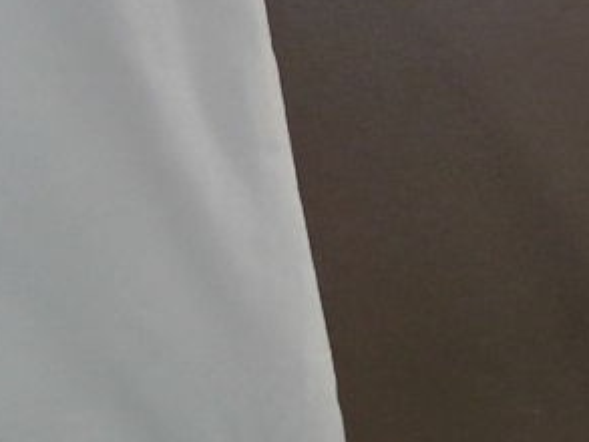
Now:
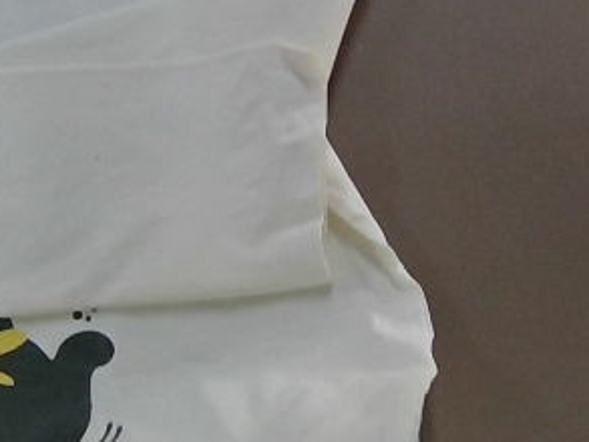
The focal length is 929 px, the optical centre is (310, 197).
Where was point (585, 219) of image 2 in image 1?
[562, 23]
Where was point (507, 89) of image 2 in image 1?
out of view
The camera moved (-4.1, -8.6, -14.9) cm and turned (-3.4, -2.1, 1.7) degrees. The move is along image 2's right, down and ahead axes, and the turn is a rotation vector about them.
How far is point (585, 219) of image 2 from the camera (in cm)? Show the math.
Match in image 1: (562, 23)
Lens distortion: small
With the camera's turn undone = (562, 23) rotated by (3.4, 2.1, -1.7) degrees = (596, -45)
Disparity in y = -45 - 219 = -264 px
Pixels from centre = -45 - 197 = -242 px
Depth = (focal length * move down - pixels from centre * move ahead) / disparity = (929 * (-8.6) - (-242) * (-14.9)) / (-264) = (-7989.4 - 3605.8) / (-264) = -11595.2 / (-264) = 43.9 cm
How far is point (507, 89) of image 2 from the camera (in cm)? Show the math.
Match in image 1: out of view, so can't triangulate
Depth by eye ~ 45.7 cm
